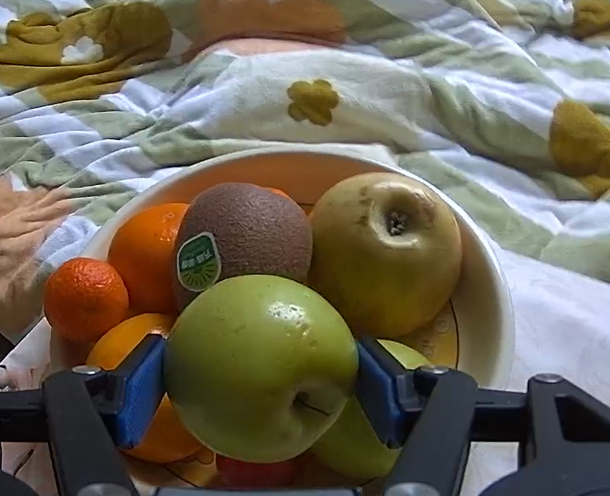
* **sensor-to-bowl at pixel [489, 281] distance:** 0.218 m.
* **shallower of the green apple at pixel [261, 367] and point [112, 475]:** Point [112, 475].
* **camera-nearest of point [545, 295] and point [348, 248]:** Point [348, 248].
